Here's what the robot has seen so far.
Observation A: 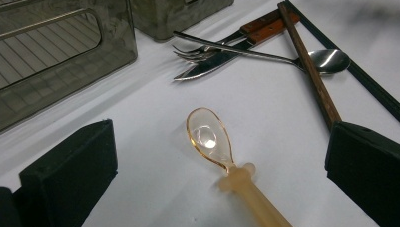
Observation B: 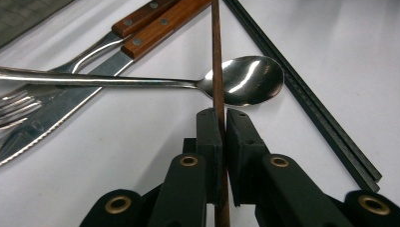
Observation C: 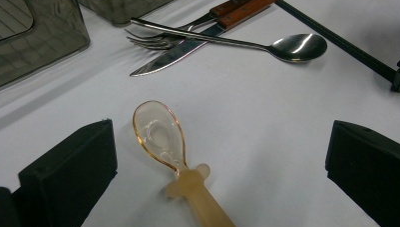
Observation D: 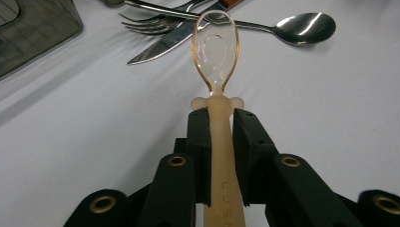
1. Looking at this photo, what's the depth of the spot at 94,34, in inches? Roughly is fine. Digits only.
7
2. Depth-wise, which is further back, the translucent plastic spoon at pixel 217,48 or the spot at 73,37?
spot at 73,37
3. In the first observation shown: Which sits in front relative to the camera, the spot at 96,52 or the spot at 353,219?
spot at 353,219
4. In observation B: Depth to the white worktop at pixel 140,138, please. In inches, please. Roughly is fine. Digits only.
5
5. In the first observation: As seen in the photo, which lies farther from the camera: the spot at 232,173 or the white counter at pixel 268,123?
white counter at pixel 268,123
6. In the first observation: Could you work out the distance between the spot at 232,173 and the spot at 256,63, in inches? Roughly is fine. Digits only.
5
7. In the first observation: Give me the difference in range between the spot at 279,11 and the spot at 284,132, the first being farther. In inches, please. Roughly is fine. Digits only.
4
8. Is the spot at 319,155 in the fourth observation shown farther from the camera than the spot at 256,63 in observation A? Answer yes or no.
No.
